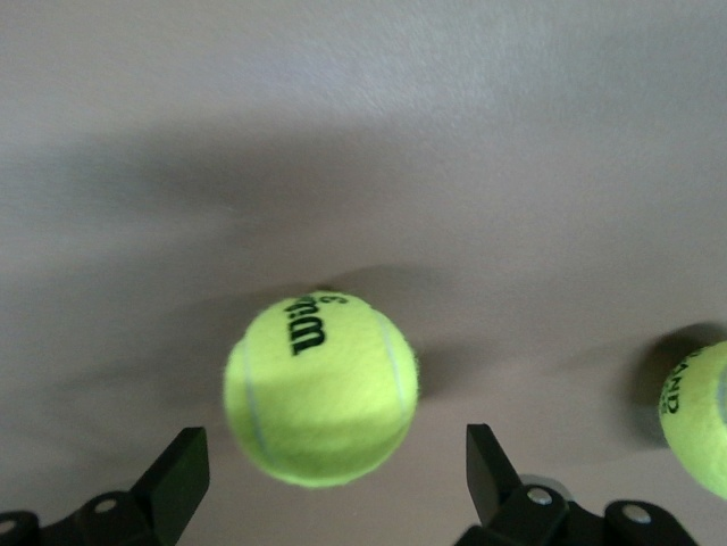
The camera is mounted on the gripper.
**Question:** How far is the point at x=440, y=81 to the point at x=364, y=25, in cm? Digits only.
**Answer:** 3.3

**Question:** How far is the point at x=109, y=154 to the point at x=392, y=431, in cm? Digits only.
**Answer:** 13.9

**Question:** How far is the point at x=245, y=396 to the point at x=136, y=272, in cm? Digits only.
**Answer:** 7.6

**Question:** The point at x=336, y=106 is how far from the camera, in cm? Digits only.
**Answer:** 15.8

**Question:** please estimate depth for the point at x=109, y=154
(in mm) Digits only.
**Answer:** 158

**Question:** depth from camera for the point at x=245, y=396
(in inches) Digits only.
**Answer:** 5.3

